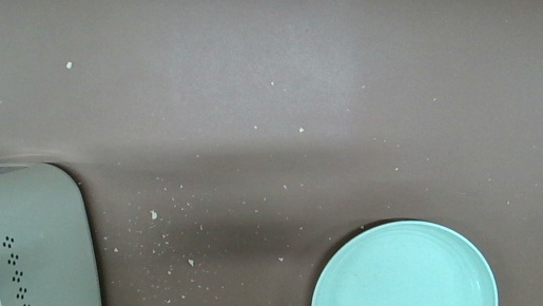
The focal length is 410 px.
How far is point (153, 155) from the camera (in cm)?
43.3
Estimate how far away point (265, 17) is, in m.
0.413
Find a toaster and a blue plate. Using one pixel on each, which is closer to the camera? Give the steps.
Toaster: pixel (7, 278), depth ≈ 28.6 cm
Blue plate: pixel (413, 273), depth ≈ 44.7 cm
Comparison: 28.6 < 44.7
Closer to the camera: toaster
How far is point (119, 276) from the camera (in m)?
0.451
